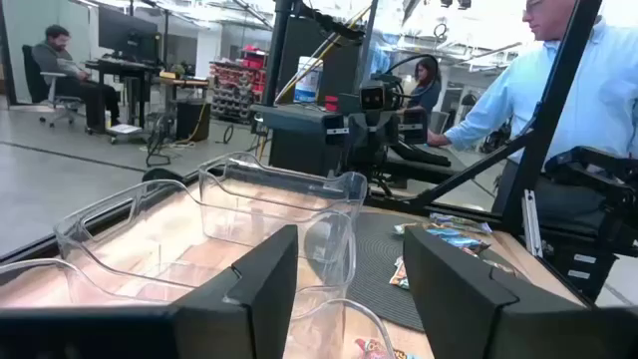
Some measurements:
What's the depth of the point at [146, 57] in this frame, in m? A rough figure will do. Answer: I'd say 3.22 m.
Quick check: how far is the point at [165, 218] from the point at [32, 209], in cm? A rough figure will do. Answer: I'd say 209 cm.
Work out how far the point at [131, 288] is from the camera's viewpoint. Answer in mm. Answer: Estimated at 306 mm.
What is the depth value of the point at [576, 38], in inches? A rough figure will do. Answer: Looks like 22 in.
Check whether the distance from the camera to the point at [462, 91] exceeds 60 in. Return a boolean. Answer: true
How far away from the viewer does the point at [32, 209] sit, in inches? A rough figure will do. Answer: The depth is 74 in.
